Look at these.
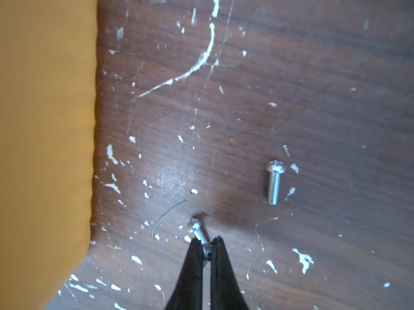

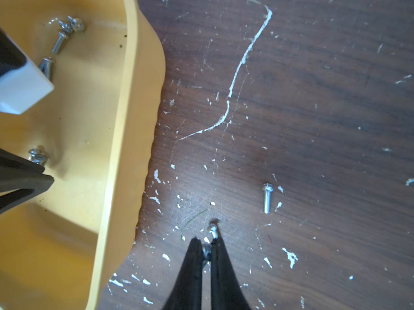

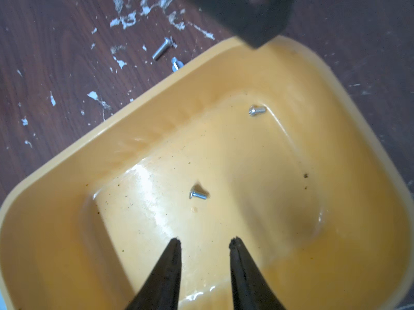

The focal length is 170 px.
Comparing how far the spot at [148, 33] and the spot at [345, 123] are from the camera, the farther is the spot at [148, 33].
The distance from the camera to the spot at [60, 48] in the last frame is eighteen centimetres.
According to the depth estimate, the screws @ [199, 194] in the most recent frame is sixteen centimetres from the camera.
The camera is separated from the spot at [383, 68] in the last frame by fifteen centimetres.
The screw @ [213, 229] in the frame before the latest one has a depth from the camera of sixteen centimetres.
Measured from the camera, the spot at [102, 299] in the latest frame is sixteen centimetres away.
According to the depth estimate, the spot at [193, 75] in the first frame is nine centimetres from the camera.
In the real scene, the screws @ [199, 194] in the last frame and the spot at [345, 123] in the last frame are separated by twelve centimetres, point to point.
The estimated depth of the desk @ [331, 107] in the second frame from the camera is fourteen centimetres.
